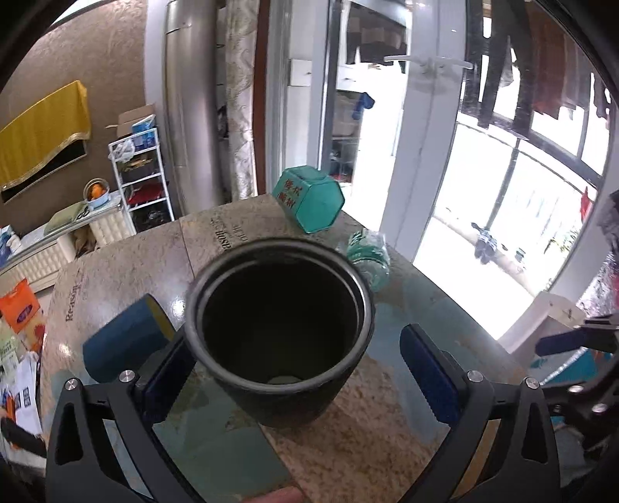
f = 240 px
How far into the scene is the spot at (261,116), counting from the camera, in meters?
1.336 meters
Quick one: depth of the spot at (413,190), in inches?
26.2 inches
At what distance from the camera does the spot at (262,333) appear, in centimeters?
14.0 centimeters
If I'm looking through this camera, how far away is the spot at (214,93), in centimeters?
120.5 centimeters
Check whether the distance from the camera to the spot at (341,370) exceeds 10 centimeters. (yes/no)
no
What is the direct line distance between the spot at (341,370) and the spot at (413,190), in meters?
0.720 meters
